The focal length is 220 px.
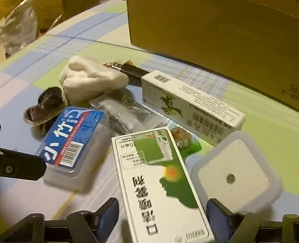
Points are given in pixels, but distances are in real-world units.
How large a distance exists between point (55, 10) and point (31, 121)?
1.156m

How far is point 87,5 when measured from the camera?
1274mm

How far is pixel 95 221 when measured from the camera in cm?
9.5

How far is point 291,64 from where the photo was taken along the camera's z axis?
23.3cm

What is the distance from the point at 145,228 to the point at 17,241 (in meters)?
0.093

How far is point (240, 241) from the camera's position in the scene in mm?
64

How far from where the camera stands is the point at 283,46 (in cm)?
22.6

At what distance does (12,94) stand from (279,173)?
406 mm

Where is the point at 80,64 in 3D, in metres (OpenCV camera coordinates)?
(-0.082, -0.069, 0.246)

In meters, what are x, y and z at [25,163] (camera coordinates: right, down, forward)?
(-0.088, 0.027, 0.134)

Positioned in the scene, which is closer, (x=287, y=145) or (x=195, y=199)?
(x=195, y=199)

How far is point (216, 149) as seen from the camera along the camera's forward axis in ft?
0.572

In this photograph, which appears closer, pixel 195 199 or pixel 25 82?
pixel 195 199

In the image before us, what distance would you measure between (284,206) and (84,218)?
182 millimetres

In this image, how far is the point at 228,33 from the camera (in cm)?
27.0

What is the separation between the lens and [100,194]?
19.0 cm

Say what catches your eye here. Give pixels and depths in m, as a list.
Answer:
- crinkled packet (125, 114): 0.233 m

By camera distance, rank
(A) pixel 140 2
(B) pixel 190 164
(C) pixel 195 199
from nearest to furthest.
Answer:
1. (C) pixel 195 199
2. (B) pixel 190 164
3. (A) pixel 140 2
